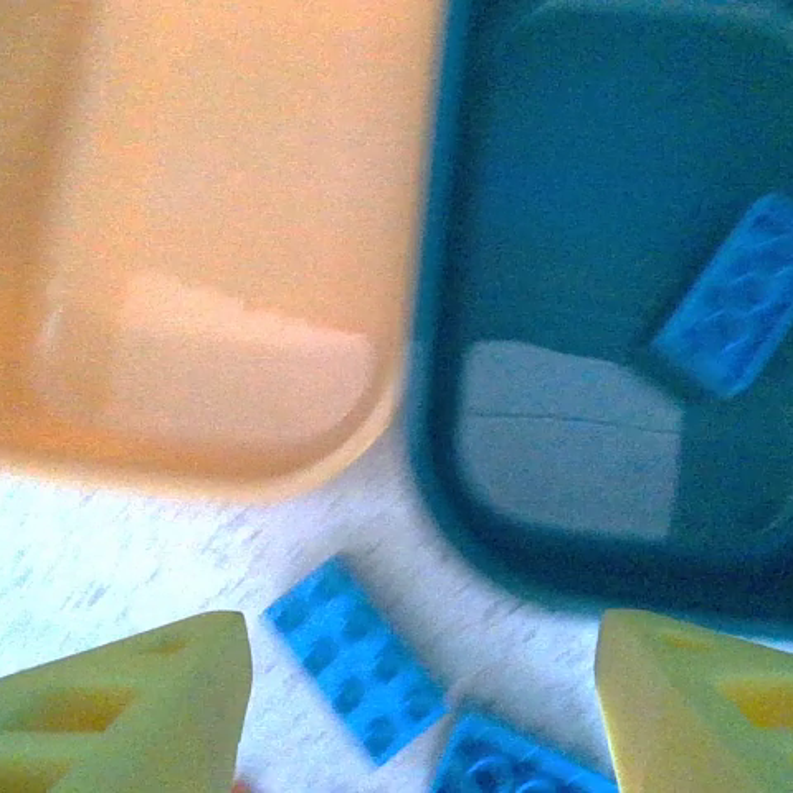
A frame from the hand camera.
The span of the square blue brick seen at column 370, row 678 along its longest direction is 0.062 m.
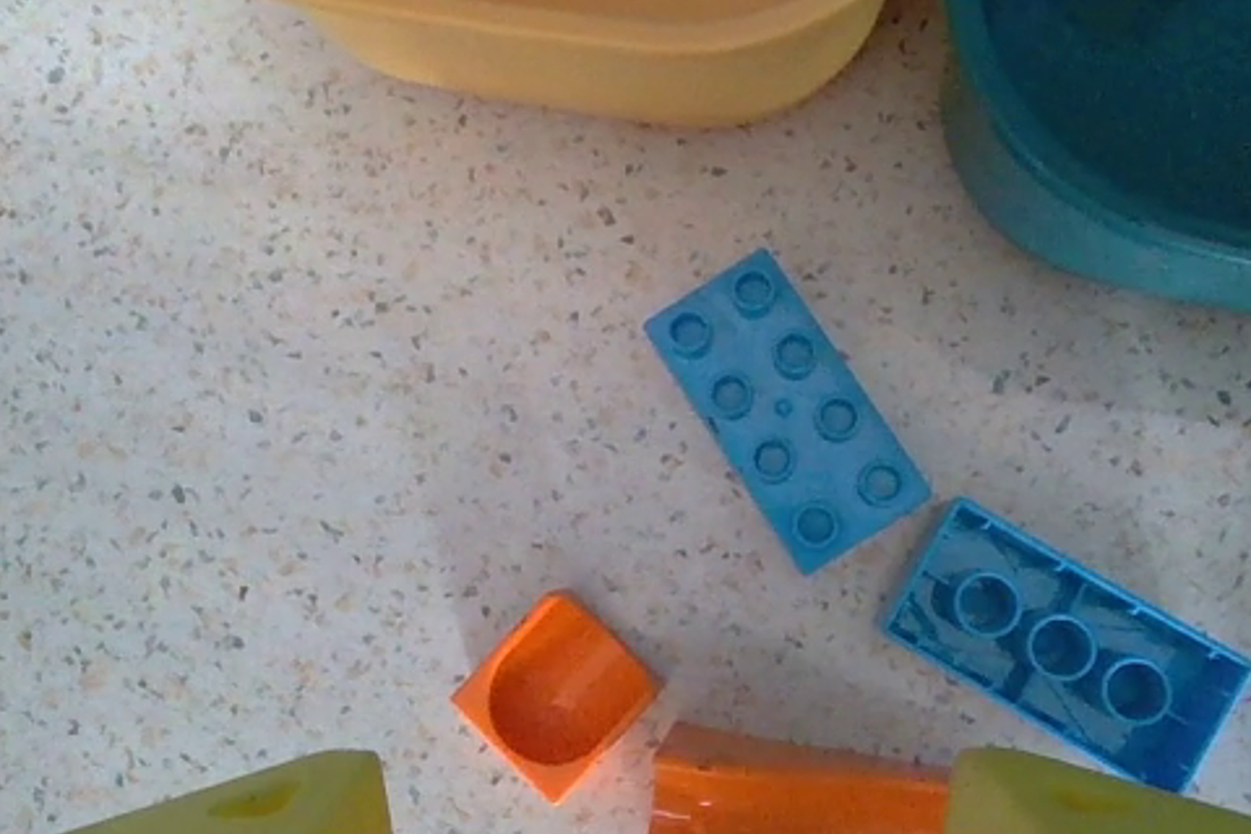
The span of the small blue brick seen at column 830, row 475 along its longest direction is 0.063 m.
